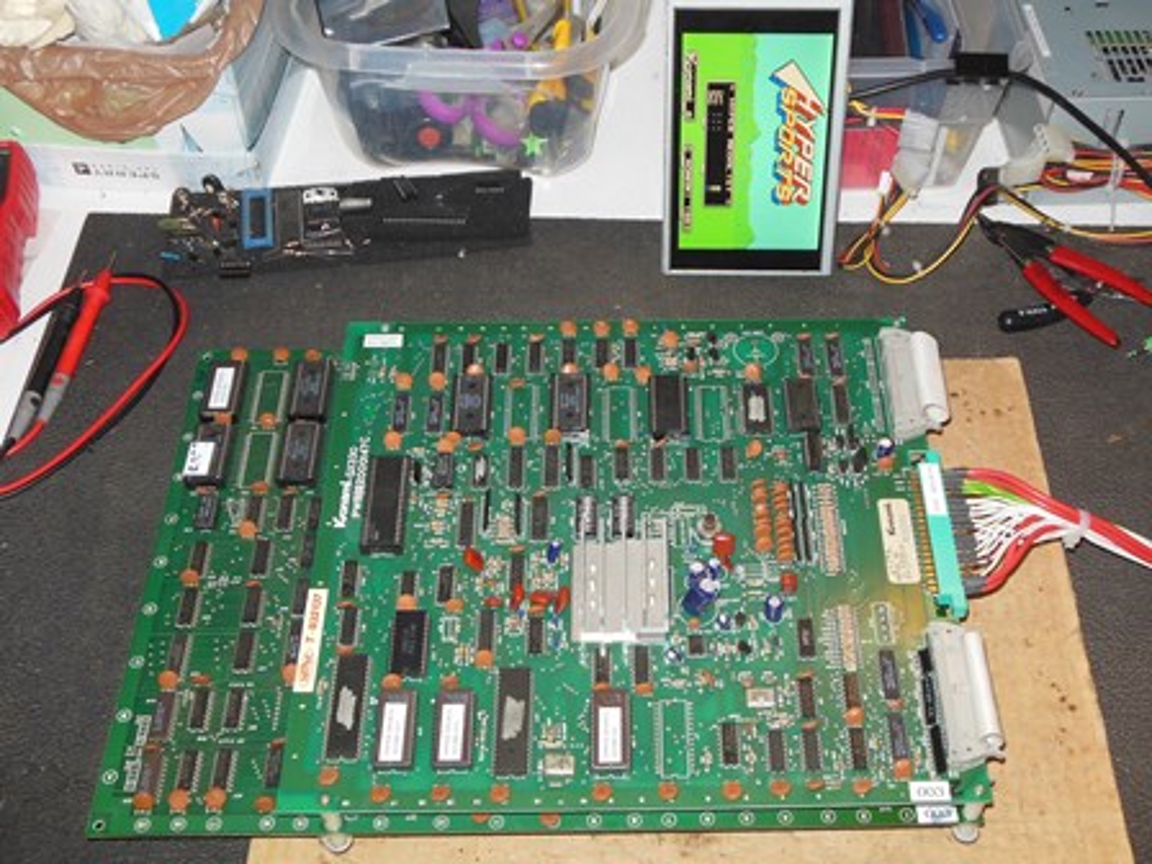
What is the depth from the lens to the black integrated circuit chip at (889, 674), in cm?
59.2
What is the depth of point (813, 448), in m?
0.673
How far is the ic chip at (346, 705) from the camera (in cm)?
59.9
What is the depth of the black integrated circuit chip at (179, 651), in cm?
62.8
